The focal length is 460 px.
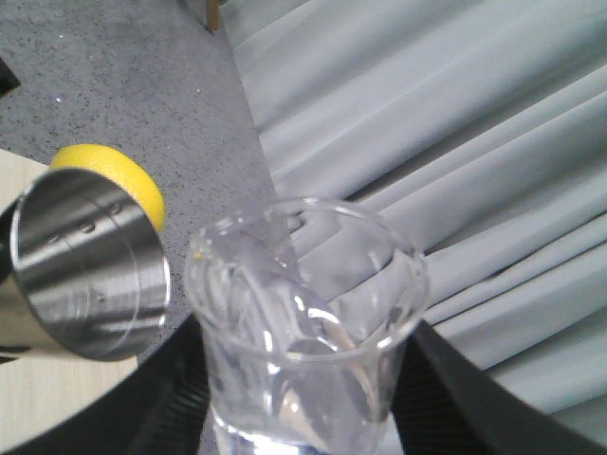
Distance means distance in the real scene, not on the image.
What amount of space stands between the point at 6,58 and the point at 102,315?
0.352m

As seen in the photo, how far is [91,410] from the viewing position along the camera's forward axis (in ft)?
0.238

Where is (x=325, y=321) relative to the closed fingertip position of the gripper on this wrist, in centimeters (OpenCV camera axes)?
(0.5, -0.3, 1.2)

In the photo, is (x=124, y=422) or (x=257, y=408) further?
(x=257, y=408)

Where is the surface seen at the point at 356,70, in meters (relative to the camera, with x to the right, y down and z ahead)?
(0.077, -0.231, 0.732)

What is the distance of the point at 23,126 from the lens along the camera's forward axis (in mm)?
359

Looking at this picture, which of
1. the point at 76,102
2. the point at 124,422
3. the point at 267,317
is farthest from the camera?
the point at 76,102

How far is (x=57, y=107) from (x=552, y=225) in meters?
0.497

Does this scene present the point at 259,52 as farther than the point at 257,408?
Yes

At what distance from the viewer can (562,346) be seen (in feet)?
1.664

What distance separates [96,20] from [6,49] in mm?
156

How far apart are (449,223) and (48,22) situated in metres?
0.488

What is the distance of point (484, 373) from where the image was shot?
8.4 centimetres

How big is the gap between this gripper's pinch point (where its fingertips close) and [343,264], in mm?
33

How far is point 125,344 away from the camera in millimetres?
116

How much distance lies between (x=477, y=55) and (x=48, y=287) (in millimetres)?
597

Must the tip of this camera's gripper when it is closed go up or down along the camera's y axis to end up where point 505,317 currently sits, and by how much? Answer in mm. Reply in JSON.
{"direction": "down", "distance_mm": 76}

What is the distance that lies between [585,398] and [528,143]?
0.893ft

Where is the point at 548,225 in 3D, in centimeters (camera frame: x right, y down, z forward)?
(26.0, 0.8, 50.3)

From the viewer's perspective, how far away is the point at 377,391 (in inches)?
3.71

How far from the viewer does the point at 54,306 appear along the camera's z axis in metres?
0.117

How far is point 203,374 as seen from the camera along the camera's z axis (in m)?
0.098

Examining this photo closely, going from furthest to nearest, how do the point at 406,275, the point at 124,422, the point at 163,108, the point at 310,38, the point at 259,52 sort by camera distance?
the point at 259,52 > the point at 310,38 > the point at 163,108 > the point at 406,275 > the point at 124,422

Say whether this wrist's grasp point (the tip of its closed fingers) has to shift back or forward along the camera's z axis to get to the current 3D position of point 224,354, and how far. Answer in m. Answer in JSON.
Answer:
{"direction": "back", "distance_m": 0.028}

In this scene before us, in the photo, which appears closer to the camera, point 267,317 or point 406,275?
point 267,317

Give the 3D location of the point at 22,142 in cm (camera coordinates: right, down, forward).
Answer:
(-21.3, -5.6, 35.1)

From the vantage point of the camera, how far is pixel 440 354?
0.294ft
